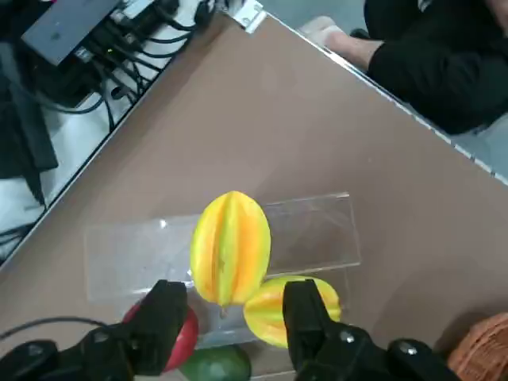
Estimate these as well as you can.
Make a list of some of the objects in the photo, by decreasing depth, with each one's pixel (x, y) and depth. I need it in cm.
brown wicker basket: [482, 355], 44.6 cm
green avocado: [228, 363], 37.1 cm
clear plastic tray: [317, 236], 32.7 cm
red fruit: [185, 344], 30.3 cm

